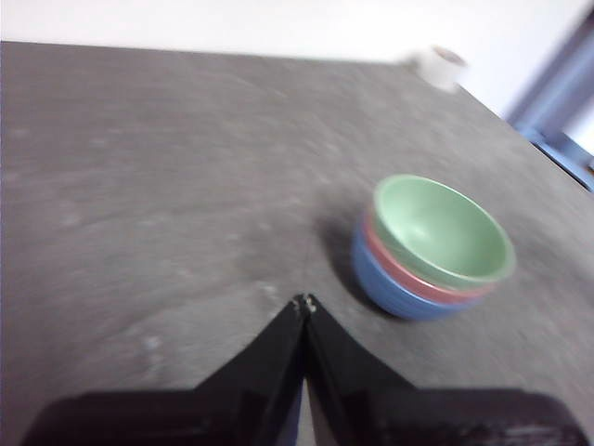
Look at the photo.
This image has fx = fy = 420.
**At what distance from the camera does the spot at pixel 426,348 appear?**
Roughly 45.8 cm.

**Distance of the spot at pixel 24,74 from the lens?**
Roughly 55.3 cm.

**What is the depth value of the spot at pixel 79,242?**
Roughly 40.7 cm.

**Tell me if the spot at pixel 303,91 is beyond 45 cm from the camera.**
Yes.

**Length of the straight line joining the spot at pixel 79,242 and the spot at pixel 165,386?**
Roughly 16.7 cm.

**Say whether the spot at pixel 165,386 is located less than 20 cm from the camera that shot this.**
No.

